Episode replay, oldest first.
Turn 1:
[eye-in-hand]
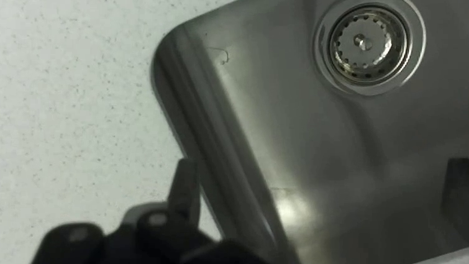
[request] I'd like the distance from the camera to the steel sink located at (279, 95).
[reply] 509 millimeters
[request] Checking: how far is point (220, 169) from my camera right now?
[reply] 494 millimeters
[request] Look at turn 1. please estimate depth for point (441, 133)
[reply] 513 millimeters
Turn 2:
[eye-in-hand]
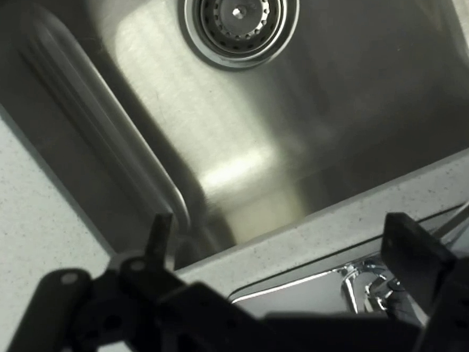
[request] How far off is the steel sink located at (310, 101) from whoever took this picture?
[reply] 431 millimeters
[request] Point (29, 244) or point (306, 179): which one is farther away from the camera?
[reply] point (306, 179)
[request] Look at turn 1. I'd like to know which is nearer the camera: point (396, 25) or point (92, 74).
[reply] point (92, 74)
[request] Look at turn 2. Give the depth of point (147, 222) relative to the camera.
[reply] 446 millimeters
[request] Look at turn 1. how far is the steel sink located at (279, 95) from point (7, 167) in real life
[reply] 281 millimeters
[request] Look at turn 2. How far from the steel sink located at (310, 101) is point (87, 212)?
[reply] 260 millimeters
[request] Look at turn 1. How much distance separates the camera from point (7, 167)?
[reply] 377 millimeters
